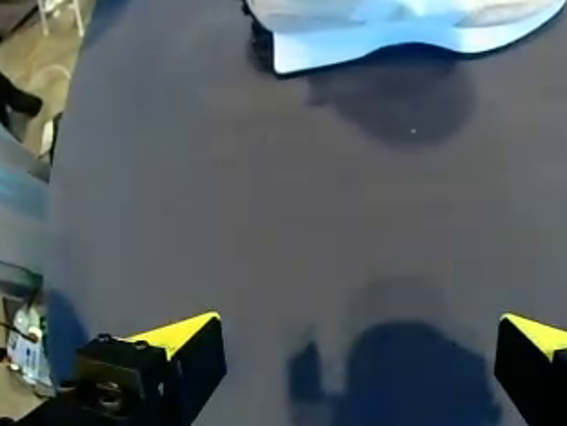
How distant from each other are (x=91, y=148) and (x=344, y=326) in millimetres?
291

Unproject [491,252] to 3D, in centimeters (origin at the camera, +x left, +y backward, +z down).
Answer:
(-13.5, -22.4, 2.8)

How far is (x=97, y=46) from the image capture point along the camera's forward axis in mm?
397

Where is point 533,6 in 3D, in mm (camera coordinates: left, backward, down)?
(-189, -219, -162)

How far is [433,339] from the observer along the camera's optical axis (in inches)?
8.77

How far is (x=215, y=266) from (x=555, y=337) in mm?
234

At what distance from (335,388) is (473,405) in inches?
3.60

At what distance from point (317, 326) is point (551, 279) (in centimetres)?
16.2

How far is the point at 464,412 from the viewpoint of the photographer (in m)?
0.204

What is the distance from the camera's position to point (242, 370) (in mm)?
254

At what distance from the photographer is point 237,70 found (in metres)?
0.320

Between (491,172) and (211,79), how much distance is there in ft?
0.809

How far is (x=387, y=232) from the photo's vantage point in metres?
0.249

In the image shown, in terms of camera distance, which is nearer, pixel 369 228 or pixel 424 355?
pixel 424 355

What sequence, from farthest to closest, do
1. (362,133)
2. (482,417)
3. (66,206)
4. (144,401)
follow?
(66,206) → (362,133) → (482,417) → (144,401)

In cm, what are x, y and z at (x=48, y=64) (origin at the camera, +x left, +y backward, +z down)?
(135.3, -171.8, -75.6)

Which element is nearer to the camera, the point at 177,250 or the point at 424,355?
the point at 424,355

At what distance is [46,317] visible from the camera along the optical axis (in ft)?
1.042

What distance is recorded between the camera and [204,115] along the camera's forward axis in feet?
1.038

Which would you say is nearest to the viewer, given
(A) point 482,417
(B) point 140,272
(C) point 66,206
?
(A) point 482,417

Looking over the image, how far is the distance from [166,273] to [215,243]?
4.9 cm

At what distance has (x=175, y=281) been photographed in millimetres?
285

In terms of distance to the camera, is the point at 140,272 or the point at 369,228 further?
the point at 140,272
